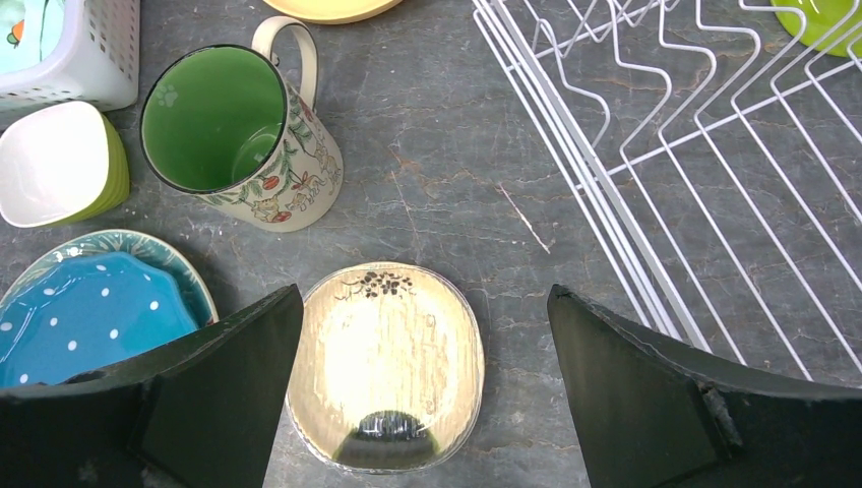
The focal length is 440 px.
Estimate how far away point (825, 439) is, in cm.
5.0
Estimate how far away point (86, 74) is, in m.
0.344
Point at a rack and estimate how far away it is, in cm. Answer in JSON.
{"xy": [695, 114], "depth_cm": 34.0}
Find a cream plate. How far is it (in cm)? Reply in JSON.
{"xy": [387, 378], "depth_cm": 33.1}
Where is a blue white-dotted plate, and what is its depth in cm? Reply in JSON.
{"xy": [100, 310], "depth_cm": 35.1}
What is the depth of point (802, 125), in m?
0.329
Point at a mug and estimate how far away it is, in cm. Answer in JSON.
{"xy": [241, 149], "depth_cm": 36.8}
